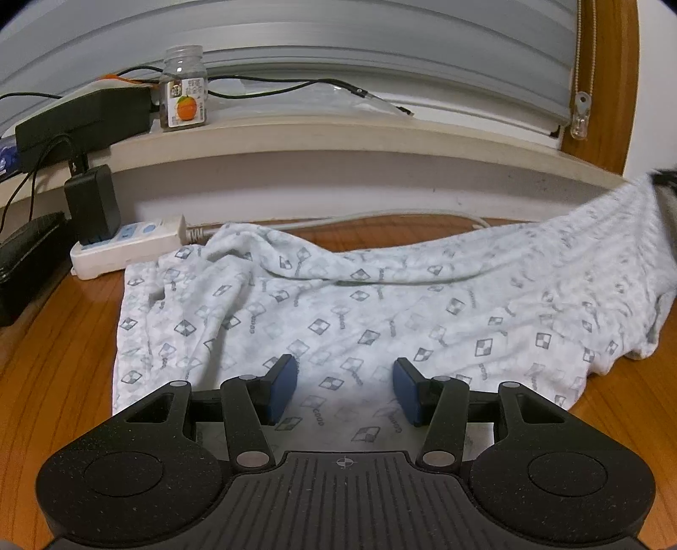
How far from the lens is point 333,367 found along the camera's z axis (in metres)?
0.150

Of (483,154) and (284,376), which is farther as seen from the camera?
(483,154)

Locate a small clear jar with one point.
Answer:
(185, 91)

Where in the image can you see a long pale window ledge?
(339,136)

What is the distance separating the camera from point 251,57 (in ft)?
0.941

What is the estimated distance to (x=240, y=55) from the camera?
282 mm

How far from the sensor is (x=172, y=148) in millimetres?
237

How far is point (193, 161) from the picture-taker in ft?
0.926

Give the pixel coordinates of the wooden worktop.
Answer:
(51,372)

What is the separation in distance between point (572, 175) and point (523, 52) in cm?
21.2

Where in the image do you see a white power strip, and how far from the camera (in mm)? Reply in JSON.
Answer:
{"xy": [127, 248], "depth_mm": 233}

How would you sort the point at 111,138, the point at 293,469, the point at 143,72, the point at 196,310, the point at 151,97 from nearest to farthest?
the point at 293,469 < the point at 196,310 < the point at 111,138 < the point at 143,72 < the point at 151,97

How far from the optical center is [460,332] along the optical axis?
16.6 cm

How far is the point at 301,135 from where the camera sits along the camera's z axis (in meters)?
0.262

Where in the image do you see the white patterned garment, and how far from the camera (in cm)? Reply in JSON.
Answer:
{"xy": [347, 313], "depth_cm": 17.7}

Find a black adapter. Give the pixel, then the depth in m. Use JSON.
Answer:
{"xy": [91, 205], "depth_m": 0.207}

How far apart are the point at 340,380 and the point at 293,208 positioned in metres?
0.240

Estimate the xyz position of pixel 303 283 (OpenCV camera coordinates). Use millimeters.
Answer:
(-27, -5, 197)

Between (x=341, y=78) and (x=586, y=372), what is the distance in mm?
390

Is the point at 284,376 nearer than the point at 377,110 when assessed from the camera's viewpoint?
Yes

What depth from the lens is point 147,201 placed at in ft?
0.947

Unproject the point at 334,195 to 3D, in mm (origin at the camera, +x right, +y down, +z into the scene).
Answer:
(-14, -105, 342)

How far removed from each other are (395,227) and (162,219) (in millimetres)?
242
